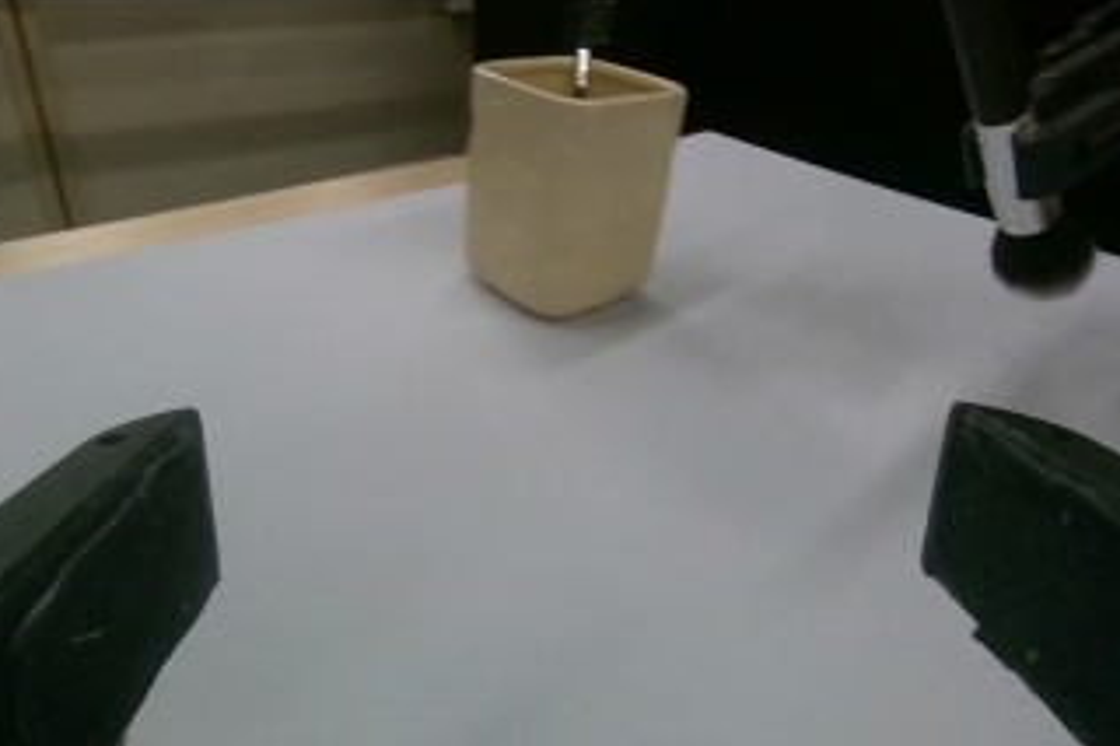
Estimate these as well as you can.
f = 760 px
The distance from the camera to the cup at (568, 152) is 13 inches.
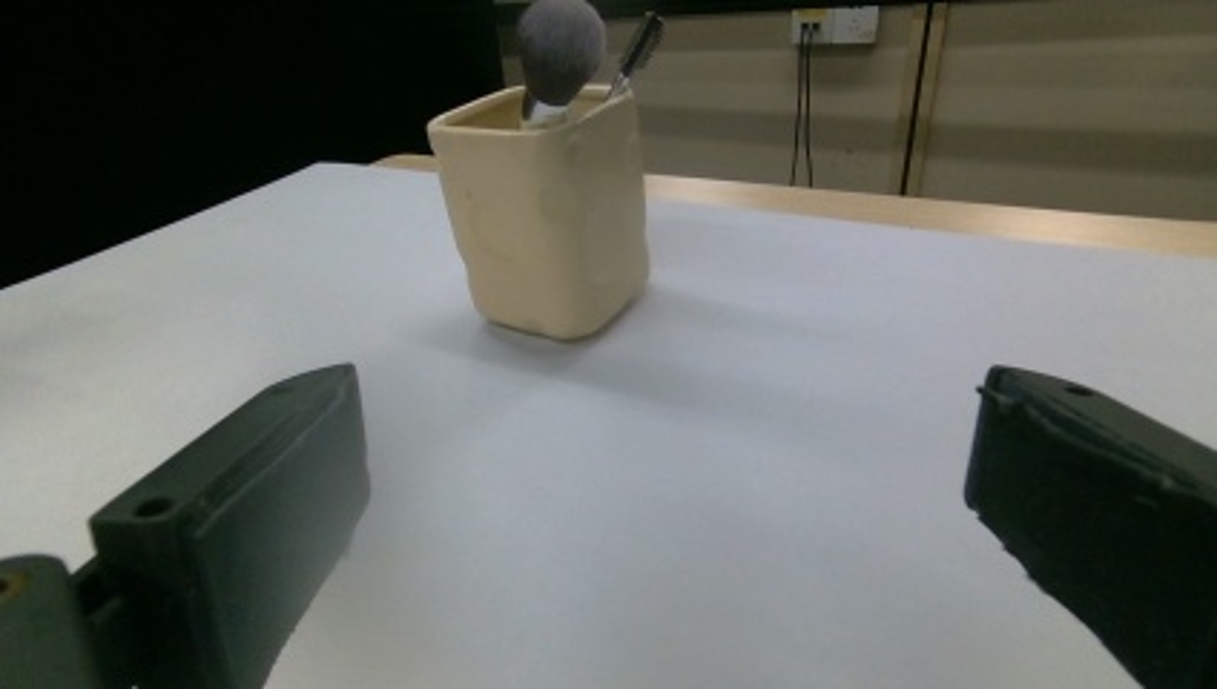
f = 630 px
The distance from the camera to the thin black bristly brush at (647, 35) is 11 inches.
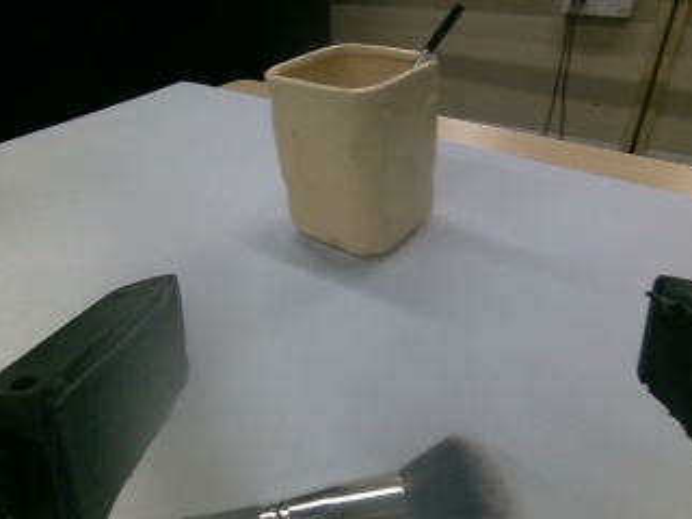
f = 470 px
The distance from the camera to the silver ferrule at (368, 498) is 6 inches.
